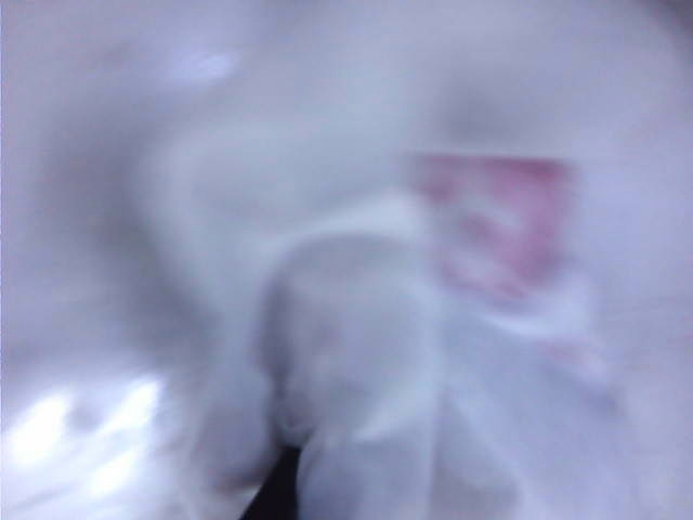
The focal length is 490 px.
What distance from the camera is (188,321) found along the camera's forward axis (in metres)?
0.107

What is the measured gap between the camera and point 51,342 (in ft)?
0.325

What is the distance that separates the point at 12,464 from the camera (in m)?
0.099

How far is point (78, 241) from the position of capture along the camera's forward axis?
10.0cm

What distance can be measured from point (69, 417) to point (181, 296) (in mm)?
32

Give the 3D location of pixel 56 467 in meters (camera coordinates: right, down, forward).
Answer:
(-0.060, 0.043, 0.101)

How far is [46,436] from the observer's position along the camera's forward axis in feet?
0.328

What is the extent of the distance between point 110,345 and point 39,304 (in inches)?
0.61

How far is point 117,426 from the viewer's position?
0.334 ft

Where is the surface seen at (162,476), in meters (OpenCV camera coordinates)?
(-0.039, 0.044, 0.101)

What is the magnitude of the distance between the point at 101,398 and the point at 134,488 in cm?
1.9

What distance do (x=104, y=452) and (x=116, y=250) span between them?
41 millimetres

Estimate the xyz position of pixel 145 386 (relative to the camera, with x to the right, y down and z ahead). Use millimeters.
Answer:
(-43, 27, 103)

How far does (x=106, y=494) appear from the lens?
100 mm

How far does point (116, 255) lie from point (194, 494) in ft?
0.168

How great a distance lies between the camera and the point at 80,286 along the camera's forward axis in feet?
0.330

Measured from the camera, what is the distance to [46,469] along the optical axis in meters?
0.100
